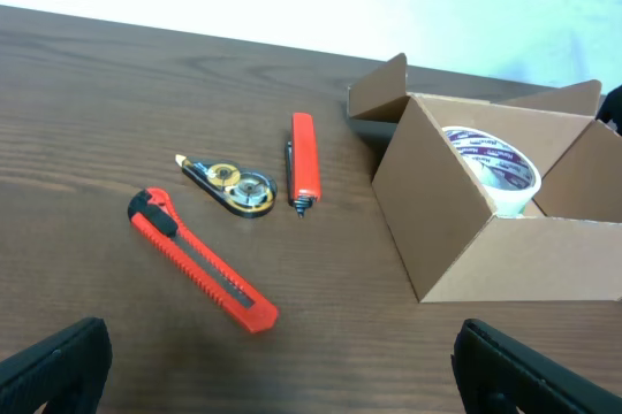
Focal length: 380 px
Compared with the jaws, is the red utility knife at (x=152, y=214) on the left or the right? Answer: left
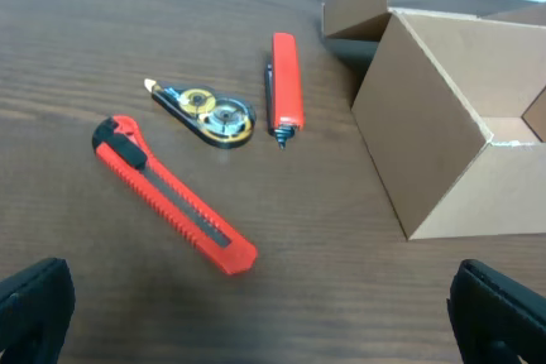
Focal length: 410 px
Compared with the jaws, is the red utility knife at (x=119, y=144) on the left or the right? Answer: left
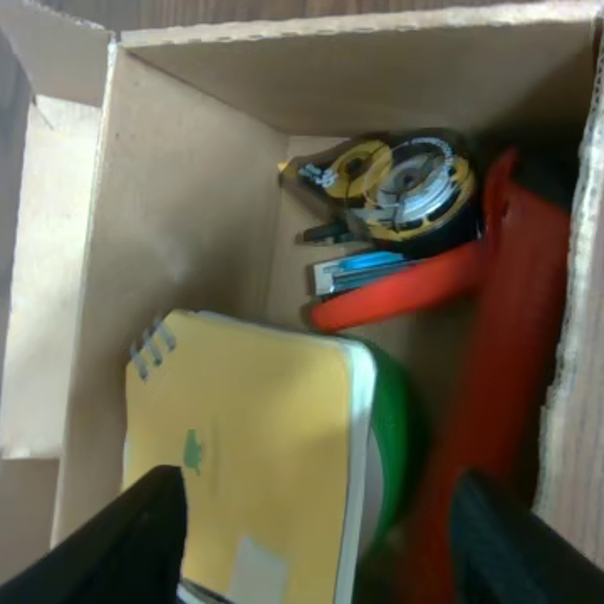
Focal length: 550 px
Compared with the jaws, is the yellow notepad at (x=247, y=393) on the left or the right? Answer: left
